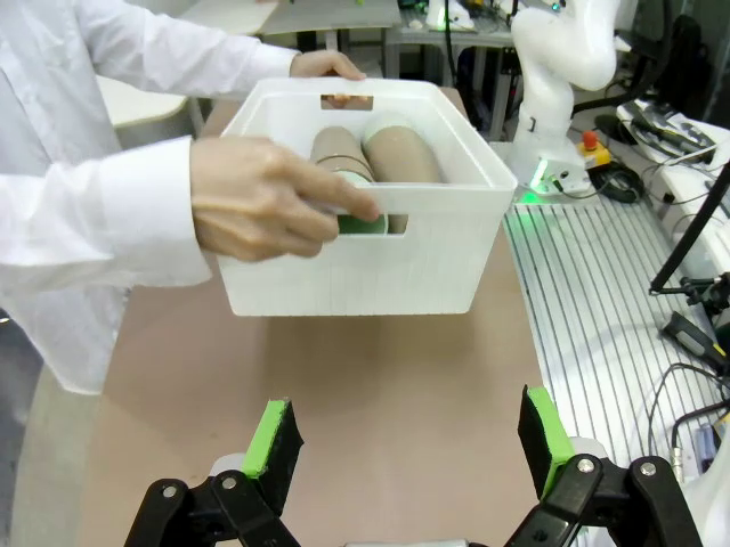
**Question:** How far would I have to move to get from pixel (639, 254) to pixel (310, 21) in a straight line? (Unit: centimetres)
**Answer:** approx. 163.3 centimeters

**Question:** Determine the distance from pixel (632, 470) to pixel (80, 467). (Unit: centimetres)
**Answer:** approx. 180.4 centimeters

**Question:** How much distance separates the camera from pixel (632, 470)? (Unit: centimetres)
**Answer:** approx. 7.9 centimeters

**Question:** Compute the depth of pixel (310, 21) in camera coordinates. (Unit: centimetres)
**Answer:** approx. 161.0 centimeters

**Question:** Please report the distance between the lens and pixel (202, 157). (Unit: centimetres)
**Answer:** approx. 24.8 centimeters

**Question:** How far does the camera sit from pixel (639, 254)? (Unit: centimetres)
**Answer:** approx. 79.5 centimeters

**Question:** Judging from the image, how far is pixel (202, 157) from pixel (62, 305)? (Unit: centimetres)
**Answer:** approx. 40.4 centimeters

